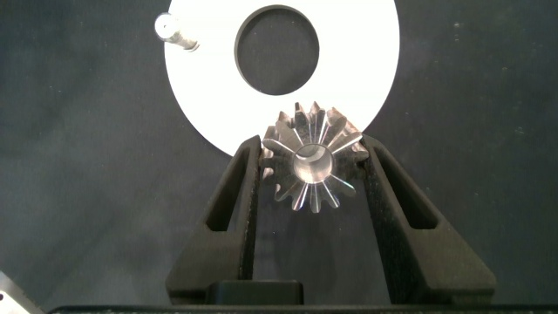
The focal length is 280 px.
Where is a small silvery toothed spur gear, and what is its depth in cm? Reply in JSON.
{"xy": [312, 153], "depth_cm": 10.7}
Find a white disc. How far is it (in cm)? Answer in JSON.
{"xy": [231, 112], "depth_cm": 17.5}
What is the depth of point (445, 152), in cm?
16.9
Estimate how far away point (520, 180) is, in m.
0.17
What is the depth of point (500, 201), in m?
0.17
